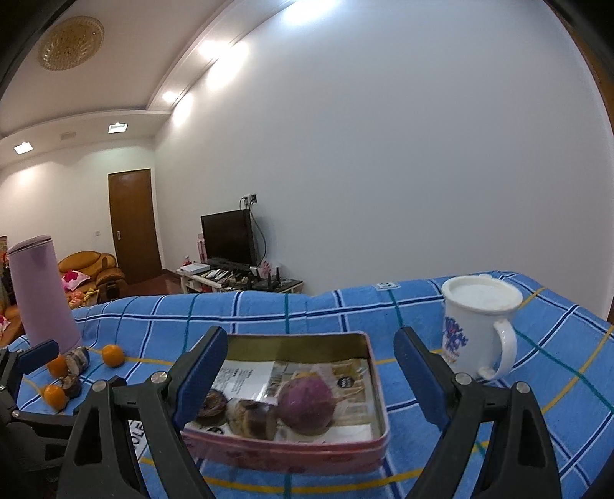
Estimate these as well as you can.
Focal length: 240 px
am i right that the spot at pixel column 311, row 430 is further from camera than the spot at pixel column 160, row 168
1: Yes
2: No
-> 2
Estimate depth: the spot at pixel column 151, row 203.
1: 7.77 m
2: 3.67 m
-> 2
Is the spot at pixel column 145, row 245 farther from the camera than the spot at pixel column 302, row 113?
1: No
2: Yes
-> 2
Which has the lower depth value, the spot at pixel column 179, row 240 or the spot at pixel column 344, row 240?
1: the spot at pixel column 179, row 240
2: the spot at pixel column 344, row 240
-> 2
